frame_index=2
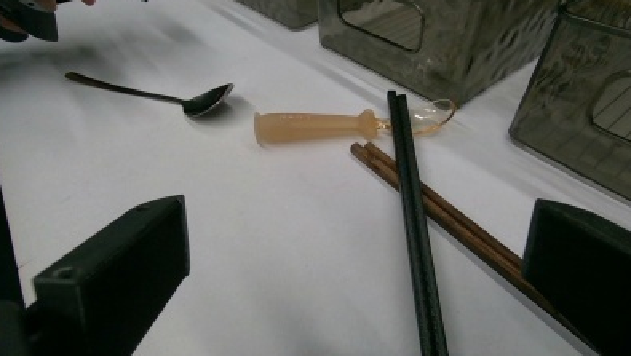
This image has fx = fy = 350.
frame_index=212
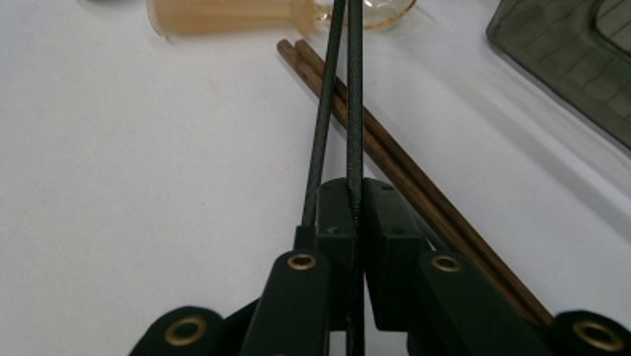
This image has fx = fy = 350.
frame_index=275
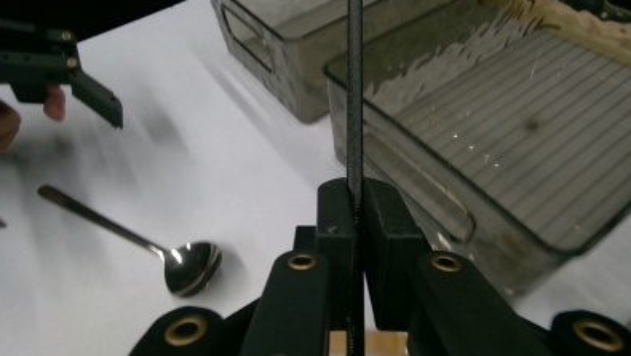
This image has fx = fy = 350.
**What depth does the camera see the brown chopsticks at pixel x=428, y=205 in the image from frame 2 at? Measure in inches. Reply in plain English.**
The brown chopsticks at pixel x=428, y=205 in the image from frame 2 lies at roughly 7.1 inches from the camera.

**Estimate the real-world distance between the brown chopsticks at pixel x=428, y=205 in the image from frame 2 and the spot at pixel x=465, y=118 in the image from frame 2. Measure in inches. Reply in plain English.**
The 3D distance between the brown chopsticks at pixel x=428, y=205 in the image from frame 2 and the spot at pixel x=465, y=118 in the image from frame 2 comes to 3.4 inches.

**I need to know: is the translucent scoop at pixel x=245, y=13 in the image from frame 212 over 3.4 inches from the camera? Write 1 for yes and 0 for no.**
1

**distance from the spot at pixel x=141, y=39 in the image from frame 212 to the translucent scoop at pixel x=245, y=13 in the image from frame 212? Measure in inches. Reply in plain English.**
The actual distance between the spot at pixel x=141, y=39 in the image from frame 212 and the translucent scoop at pixel x=245, y=13 in the image from frame 212 is close to 2.3 inches.

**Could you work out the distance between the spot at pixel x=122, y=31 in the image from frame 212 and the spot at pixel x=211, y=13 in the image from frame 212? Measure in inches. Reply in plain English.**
Taking depth into account, the spot at pixel x=122, y=31 in the image from frame 212 and the spot at pixel x=211, y=13 in the image from frame 212 are 2.1 inches apart.

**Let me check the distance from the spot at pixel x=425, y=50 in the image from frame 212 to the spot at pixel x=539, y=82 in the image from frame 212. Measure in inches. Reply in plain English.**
The direct distance between the spot at pixel x=425, y=50 in the image from frame 212 and the spot at pixel x=539, y=82 in the image from frame 212 works out to 2.1 inches.

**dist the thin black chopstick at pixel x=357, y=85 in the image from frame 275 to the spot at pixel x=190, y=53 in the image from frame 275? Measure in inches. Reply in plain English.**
From the thin black chopstick at pixel x=357, y=85 in the image from frame 275 to the spot at pixel x=190, y=53 in the image from frame 275 it is 12.4 inches.

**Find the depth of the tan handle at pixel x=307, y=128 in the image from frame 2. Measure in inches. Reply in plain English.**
In camera coordinates, the tan handle at pixel x=307, y=128 in the image from frame 2 has a depth of 8.8 inches.

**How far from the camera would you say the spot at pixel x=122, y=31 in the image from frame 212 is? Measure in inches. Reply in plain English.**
In camera coordinates, the spot at pixel x=122, y=31 in the image from frame 212 has a depth of 7.2 inches.

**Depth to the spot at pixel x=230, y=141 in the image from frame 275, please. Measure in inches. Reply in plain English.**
The spot at pixel x=230, y=141 in the image from frame 275 sits 11.2 inches from the camera.

